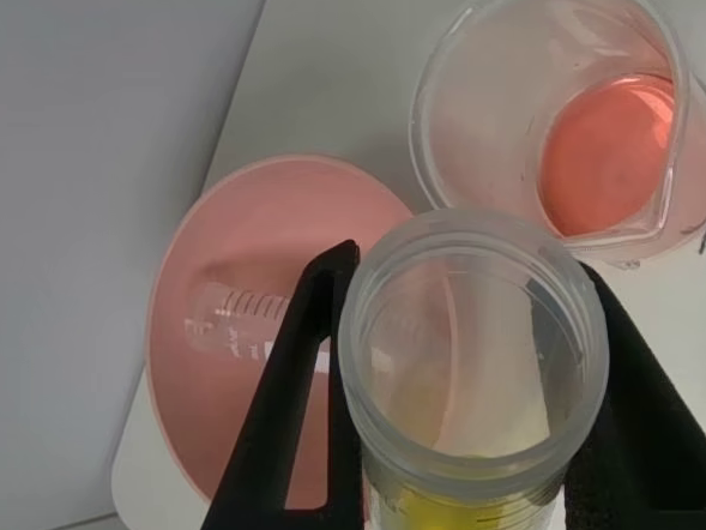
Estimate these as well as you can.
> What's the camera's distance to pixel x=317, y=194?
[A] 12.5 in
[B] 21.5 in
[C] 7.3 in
[A]
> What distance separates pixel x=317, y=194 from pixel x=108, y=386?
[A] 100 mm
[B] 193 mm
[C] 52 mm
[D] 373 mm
[B]
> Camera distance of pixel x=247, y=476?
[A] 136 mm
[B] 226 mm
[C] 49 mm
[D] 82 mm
[D]
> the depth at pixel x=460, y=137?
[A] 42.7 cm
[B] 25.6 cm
[B]
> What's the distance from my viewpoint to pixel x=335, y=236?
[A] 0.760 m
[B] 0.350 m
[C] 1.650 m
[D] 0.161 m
[B]
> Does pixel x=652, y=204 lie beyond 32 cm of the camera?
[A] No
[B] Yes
[A]
